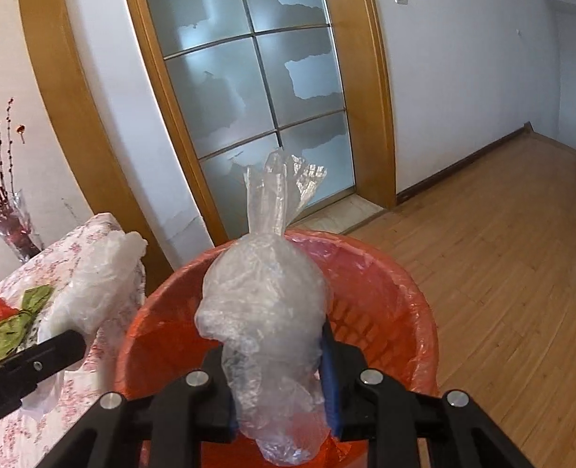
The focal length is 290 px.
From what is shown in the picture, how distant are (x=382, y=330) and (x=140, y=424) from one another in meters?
0.268

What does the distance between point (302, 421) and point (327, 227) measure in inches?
61.53

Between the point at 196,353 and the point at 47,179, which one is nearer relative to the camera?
the point at 196,353

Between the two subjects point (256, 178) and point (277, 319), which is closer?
point (277, 319)

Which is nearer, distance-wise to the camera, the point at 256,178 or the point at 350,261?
the point at 256,178

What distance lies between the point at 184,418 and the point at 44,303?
42.9 centimetres

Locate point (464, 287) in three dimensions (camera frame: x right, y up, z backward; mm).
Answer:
(787, -225, -1099)

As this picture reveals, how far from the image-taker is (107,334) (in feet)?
0.869

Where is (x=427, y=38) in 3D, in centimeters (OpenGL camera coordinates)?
(80.5, 115.0, -124.7)

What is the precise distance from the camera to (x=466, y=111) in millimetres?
1681

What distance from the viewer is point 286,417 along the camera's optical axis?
0.079 m

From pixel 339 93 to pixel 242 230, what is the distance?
0.954 m

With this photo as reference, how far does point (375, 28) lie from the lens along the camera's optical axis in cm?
106.9

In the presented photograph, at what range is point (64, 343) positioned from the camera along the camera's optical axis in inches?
4.69

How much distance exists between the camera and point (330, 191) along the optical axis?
1772 mm

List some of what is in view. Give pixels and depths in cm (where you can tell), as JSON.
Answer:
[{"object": "clear knotted plastic bag", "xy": [263, 294]}, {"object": "orange basket", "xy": [389, 285], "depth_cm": 24.9}]

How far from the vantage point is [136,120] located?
0.820 metres

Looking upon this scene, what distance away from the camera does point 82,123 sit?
2.332ft
